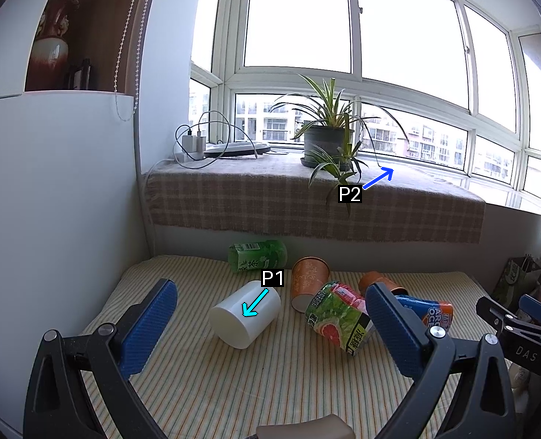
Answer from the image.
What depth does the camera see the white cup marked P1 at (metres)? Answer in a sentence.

It's about 0.275 meters away.

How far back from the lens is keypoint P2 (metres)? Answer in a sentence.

Keypoint P2 sits about 0.671 meters away.

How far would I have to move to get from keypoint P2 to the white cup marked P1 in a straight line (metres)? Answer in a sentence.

The distance is about 0.655 meters.

